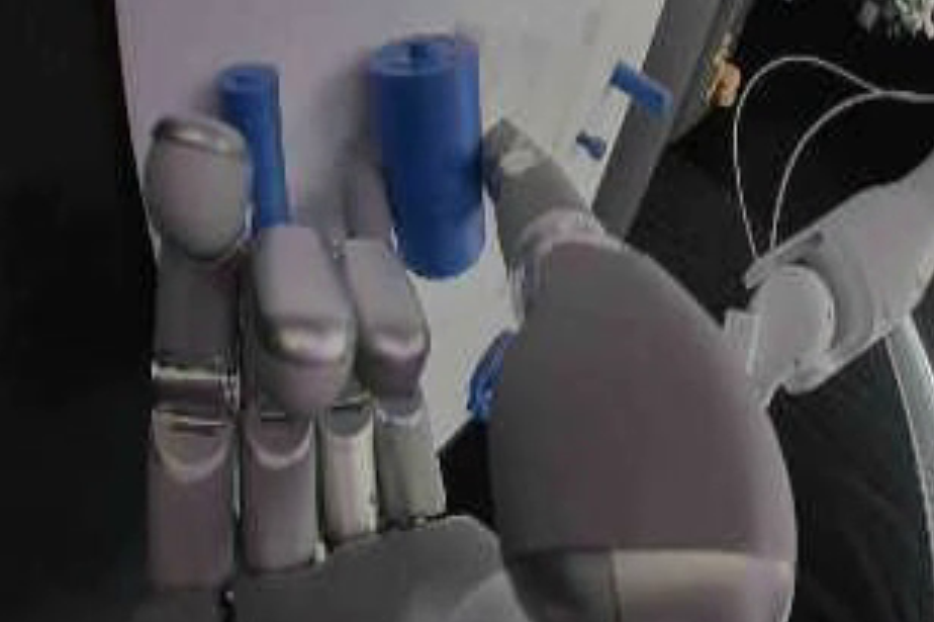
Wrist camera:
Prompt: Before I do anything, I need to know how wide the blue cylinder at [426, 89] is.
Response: 3.0 cm

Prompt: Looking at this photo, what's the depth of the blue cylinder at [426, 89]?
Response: 10.5 cm

